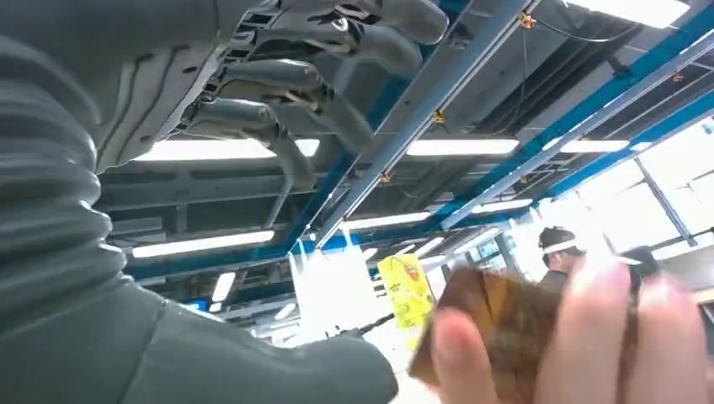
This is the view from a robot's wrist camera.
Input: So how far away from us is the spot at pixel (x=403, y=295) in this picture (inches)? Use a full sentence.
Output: The spot at pixel (x=403, y=295) has a depth from the camera of 20.0 inches.
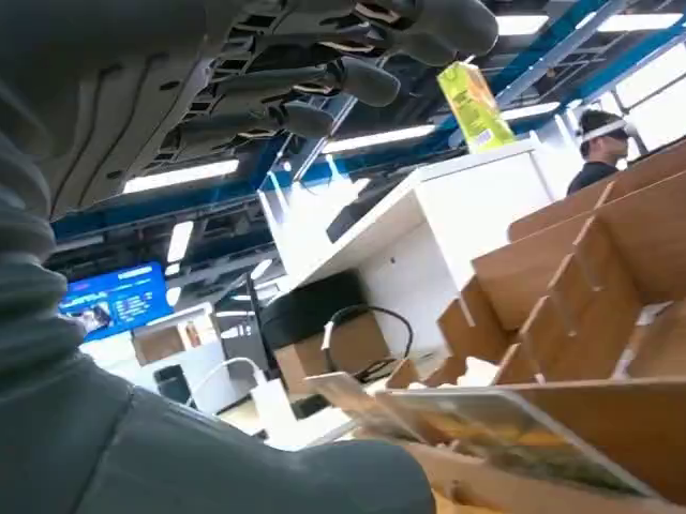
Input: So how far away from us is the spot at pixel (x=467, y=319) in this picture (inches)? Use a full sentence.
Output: The spot at pixel (x=467, y=319) has a depth from the camera of 11.2 inches.
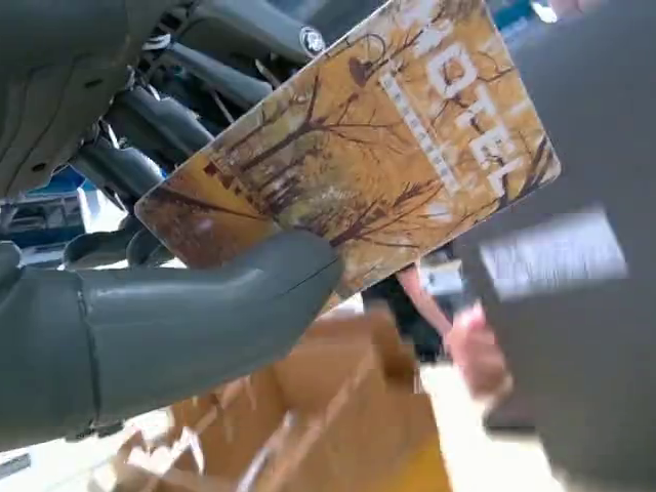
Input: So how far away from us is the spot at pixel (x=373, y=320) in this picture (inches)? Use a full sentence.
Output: The spot at pixel (x=373, y=320) has a depth from the camera of 10.8 inches.
